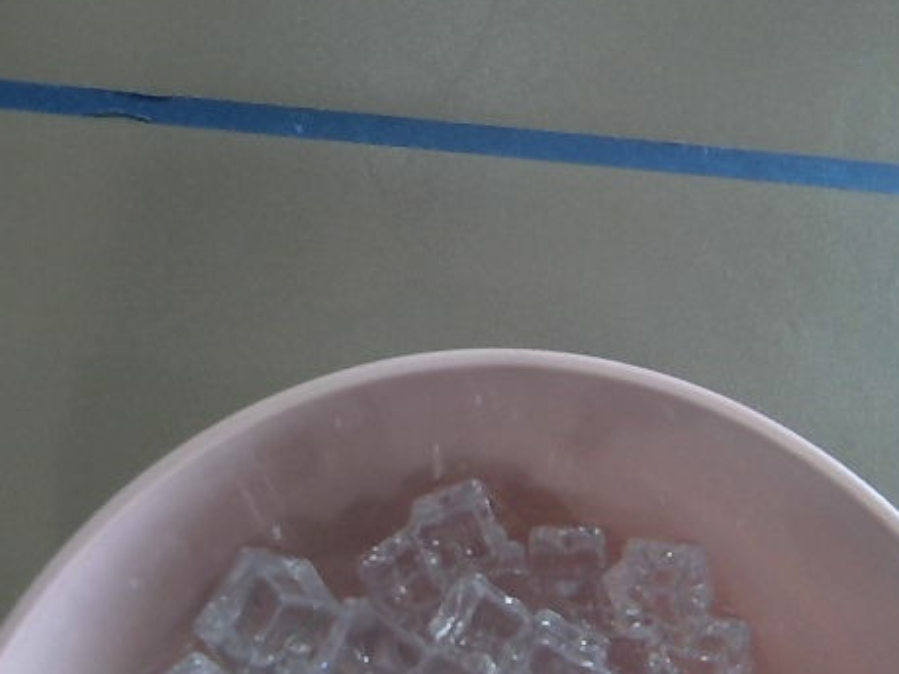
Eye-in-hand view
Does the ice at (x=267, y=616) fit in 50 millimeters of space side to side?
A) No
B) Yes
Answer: B) Yes
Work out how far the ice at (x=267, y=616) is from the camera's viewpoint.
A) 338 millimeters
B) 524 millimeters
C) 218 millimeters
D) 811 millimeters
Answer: C) 218 millimeters
